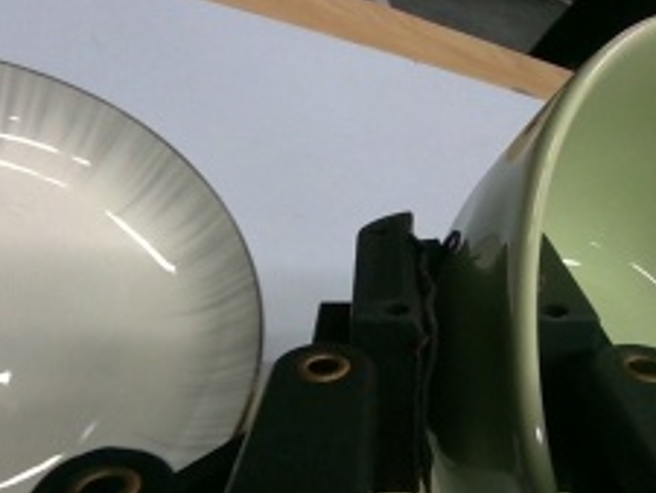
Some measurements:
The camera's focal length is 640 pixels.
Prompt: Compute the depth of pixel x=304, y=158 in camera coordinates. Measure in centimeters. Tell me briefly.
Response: Pixel x=304, y=158 lies at roughly 33.4 centimeters from the camera.

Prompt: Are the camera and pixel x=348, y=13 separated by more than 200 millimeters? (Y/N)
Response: Y

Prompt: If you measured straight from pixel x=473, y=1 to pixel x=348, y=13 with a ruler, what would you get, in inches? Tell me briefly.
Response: Pixel x=473, y=1 and pixel x=348, y=13 are 76.9 inches apart.

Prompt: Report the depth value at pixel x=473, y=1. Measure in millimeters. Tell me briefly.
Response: Pixel x=473, y=1 lies at roughly 2239 millimeters from the camera.

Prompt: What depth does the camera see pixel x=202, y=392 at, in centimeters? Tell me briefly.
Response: The range from the camera to pixel x=202, y=392 is 21.2 centimeters.

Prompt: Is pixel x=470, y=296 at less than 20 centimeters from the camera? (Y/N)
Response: Y

